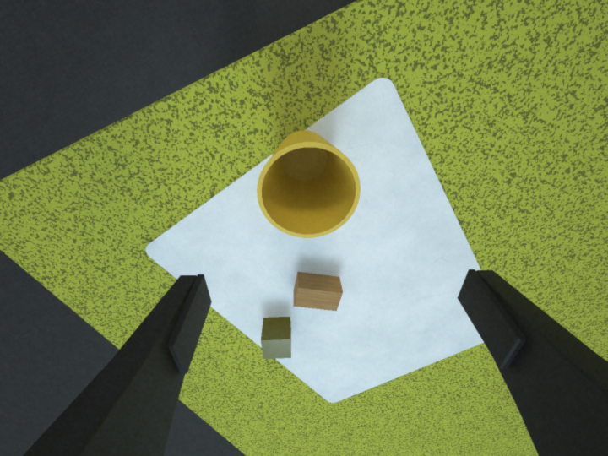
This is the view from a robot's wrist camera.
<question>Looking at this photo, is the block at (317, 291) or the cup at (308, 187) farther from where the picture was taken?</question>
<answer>The block.</answer>
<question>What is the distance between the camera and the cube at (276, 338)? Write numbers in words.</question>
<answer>Thirty-two centimetres.</answer>
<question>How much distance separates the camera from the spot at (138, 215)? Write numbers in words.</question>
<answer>Twenty-eight centimetres.</answer>
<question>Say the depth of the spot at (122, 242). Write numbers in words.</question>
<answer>Twenty-nine centimetres.</answer>
